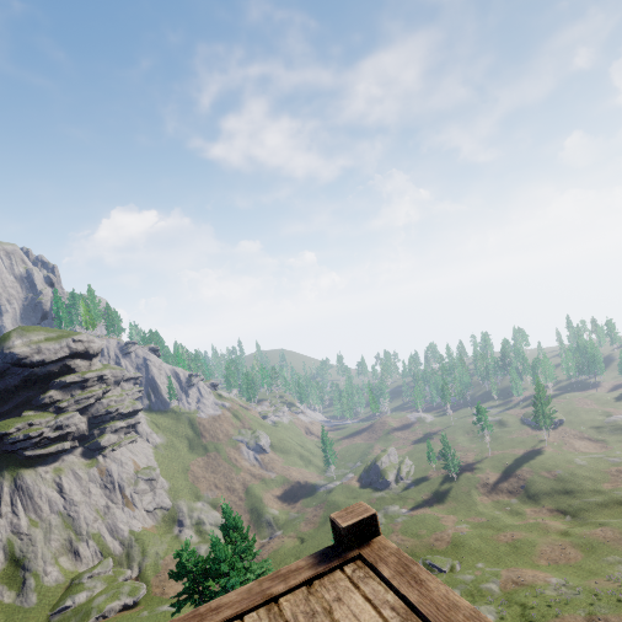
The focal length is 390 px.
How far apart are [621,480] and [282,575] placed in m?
84.6

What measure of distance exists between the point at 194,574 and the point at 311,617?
1565 inches

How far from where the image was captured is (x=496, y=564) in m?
47.1

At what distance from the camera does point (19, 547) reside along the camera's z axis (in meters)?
59.6

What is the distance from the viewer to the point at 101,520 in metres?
67.6

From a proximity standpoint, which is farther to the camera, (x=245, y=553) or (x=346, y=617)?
(x=245, y=553)

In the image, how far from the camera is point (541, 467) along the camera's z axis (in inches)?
2851

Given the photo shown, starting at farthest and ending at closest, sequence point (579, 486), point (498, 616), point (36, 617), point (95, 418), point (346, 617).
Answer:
1. point (95, 418)
2. point (579, 486)
3. point (36, 617)
4. point (498, 616)
5. point (346, 617)

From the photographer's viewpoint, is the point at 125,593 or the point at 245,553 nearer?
the point at 245,553

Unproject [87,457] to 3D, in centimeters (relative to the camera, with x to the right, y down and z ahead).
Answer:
(-4123, 2800, 7532)

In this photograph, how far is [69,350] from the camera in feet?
247

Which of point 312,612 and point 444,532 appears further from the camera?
point 444,532

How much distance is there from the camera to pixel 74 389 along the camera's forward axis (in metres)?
76.5

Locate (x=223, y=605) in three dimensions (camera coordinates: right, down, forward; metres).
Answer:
(-0.59, 2.03, 2.61)

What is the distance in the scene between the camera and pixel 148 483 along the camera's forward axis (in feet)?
250

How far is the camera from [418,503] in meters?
71.1

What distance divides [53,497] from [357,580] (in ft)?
269

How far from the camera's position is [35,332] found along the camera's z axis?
75.7 metres

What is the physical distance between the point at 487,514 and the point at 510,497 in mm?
8699

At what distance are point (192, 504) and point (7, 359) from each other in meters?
41.7

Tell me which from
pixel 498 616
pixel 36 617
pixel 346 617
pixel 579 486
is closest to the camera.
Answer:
pixel 346 617

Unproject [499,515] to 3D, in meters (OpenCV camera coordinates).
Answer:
(33.03, 35.87, 63.36)

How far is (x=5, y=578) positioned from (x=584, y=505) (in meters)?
88.2
